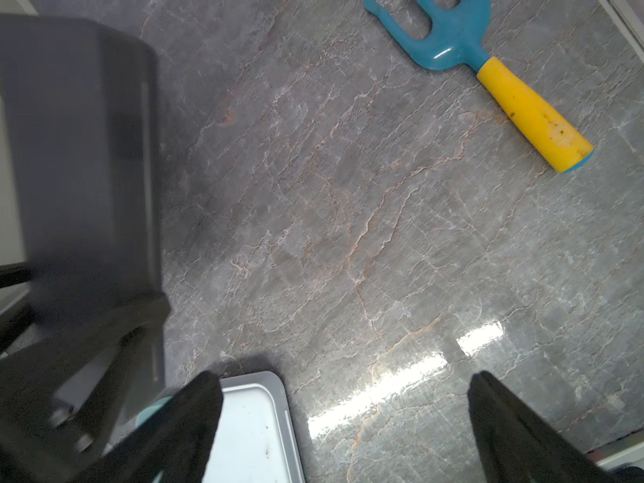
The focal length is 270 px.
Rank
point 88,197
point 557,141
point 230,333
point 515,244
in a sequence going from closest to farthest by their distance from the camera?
1. point 88,197
2. point 557,141
3. point 515,244
4. point 230,333

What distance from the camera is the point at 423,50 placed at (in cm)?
22.1

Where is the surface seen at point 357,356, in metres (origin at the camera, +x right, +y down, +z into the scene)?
(0.034, 0.098, 0.249)

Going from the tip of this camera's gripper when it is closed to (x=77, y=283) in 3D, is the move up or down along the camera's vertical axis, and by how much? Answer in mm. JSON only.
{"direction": "up", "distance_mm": 29}

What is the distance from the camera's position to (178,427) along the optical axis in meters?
0.078

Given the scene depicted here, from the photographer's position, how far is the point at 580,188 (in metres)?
0.201

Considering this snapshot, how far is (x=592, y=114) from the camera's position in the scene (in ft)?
0.650

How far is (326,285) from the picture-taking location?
25.5cm

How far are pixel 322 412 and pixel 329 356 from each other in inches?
2.02

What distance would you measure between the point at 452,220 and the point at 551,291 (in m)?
0.094

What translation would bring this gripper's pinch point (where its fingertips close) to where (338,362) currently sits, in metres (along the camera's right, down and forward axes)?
(0.009, 0.056, 0.158)

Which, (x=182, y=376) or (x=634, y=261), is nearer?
(x=634, y=261)

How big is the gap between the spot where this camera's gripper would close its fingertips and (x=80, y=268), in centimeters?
14.4

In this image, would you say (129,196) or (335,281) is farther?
(335,281)

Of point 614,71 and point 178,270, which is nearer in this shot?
point 614,71

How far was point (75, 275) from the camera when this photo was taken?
0.149 meters

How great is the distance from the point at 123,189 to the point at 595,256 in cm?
32.1

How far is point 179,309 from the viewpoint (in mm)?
295

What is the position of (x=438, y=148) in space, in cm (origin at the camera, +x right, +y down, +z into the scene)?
(10.2, -7.6, 22.8)

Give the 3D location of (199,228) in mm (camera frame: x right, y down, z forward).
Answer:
(-125, -13, 287)

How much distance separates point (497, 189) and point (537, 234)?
46 mm

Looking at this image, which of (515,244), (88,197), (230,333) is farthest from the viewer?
(230,333)

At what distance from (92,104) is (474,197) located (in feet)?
0.826

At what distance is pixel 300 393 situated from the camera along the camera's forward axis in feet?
0.867

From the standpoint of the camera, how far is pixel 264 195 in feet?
0.880

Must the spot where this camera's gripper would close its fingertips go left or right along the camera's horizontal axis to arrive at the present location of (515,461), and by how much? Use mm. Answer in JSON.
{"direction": "right", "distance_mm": 45}

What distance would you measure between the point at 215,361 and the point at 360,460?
16.6cm
